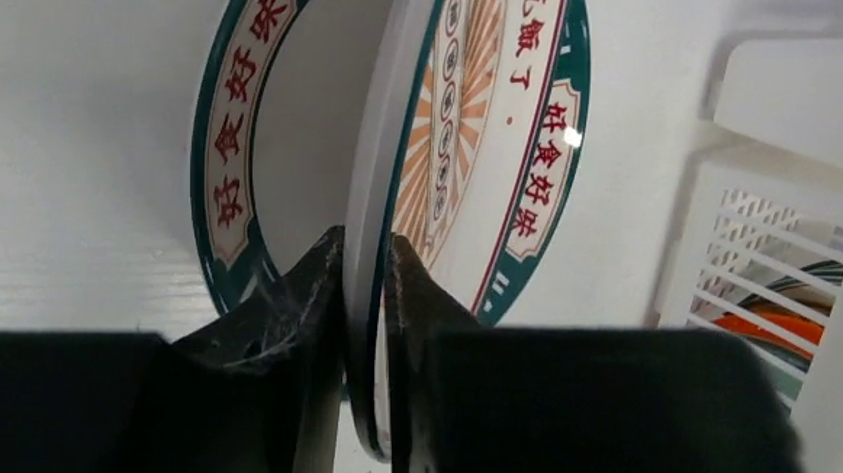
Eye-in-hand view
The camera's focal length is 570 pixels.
<question>In this wrist-camera image, is the dish rack near (729, 279) closer to the camera than the plate near (280, 97) or farther from it?
A. farther
B. closer</question>
<answer>A</answer>
<question>in the photo, does the dish rack near (729, 279) have to go down or up to get to the plate near (280, 97)?
A. down
B. up</question>
<answer>B</answer>
<question>To bring the dish rack near (729, 279) to the plate near (280, 97), should the robot move it toward the left or the right side of the image?
A. right
B. left</question>
<answer>B</answer>
